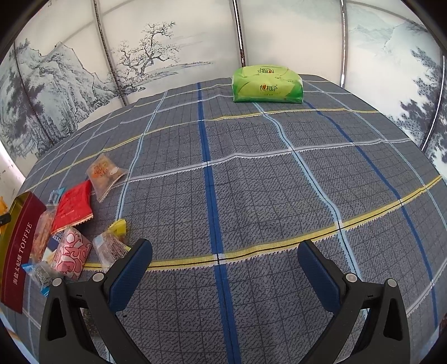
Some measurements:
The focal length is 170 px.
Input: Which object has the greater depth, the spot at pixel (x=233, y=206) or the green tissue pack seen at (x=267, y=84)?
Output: green tissue pack seen at (x=267, y=84)
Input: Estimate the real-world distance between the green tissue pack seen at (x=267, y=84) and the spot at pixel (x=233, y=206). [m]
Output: 0.244
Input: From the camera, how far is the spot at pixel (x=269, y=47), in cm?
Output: 46.4
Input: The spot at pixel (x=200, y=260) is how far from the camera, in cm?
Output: 12.3
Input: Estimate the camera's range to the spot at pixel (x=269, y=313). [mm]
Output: 90
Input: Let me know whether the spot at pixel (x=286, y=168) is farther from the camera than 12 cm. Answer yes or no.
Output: yes
